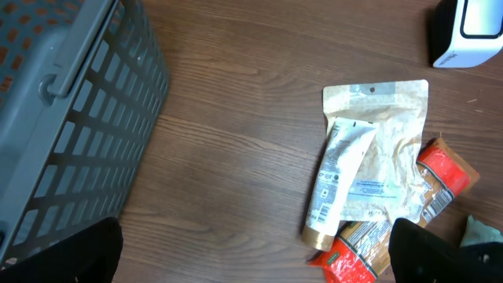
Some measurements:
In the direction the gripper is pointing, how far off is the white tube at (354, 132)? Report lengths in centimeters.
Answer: ~30.4 centimeters
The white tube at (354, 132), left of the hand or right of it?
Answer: right
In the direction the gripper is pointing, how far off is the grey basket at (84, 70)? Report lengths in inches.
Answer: ~4.7 inches
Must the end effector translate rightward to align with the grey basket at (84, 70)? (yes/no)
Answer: no
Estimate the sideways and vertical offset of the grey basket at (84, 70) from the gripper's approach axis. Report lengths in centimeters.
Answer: 12.3 centimeters to the left, 3.8 centimeters up
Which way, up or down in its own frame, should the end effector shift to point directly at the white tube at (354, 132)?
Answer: down
